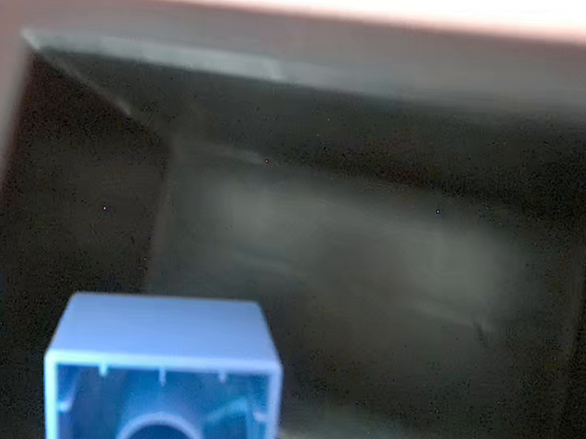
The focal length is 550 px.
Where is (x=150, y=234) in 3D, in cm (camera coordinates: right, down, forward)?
(-4.0, 0.4, 14.8)

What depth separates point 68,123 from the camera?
0.10 metres

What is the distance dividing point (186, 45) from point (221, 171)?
2.84 inches

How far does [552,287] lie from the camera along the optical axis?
0.14 meters

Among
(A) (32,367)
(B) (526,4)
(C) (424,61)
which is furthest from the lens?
(B) (526,4)

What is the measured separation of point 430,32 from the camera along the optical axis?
2.92 inches

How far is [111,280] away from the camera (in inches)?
5.12

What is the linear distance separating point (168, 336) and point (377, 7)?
0.336 feet

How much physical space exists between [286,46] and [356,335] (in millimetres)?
86

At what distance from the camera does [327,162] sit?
0.14m

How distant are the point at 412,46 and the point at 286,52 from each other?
0.02 metres

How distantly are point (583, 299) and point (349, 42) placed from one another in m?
0.09

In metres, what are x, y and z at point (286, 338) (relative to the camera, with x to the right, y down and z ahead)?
(-0.003, 0.028, 0.147)

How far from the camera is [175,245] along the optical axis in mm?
151

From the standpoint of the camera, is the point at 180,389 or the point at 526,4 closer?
the point at 180,389

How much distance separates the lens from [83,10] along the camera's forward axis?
81 mm

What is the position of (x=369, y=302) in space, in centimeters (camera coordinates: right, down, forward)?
(1.7, 1.8, 14.5)

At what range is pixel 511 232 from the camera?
142 mm

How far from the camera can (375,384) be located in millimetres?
145

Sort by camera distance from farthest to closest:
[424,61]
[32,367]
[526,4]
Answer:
1. [526,4]
2. [32,367]
3. [424,61]

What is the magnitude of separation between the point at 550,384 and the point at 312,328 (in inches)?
2.00

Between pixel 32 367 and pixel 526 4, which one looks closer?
pixel 32 367

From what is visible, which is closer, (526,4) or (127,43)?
(127,43)
